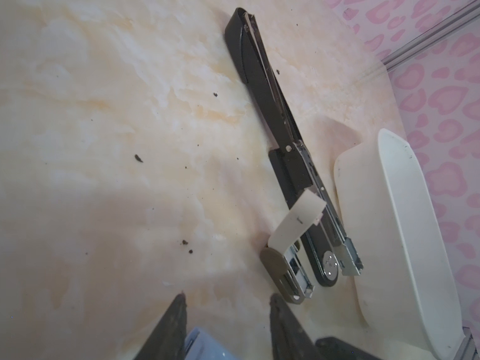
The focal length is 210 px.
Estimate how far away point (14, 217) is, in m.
0.103
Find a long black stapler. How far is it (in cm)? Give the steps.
Location: (329, 247)
Opposite edges: (231, 18), (337, 266)
Size in the image = √((337 - 231)² + (266 - 18)²) = 270 px
Actual size ≈ 26.8 cm
Depth = focal length × actual size / size in the image = 210 × 26.8 / 270 = 20.8 cm
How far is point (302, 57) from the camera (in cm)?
32.9
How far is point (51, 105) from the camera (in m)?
0.122
